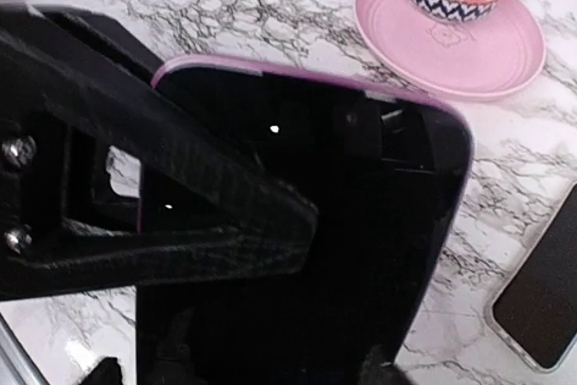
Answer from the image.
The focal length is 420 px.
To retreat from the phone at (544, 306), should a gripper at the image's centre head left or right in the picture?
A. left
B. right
A. left
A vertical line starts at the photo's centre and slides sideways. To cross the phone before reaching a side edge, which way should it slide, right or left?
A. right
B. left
A. right
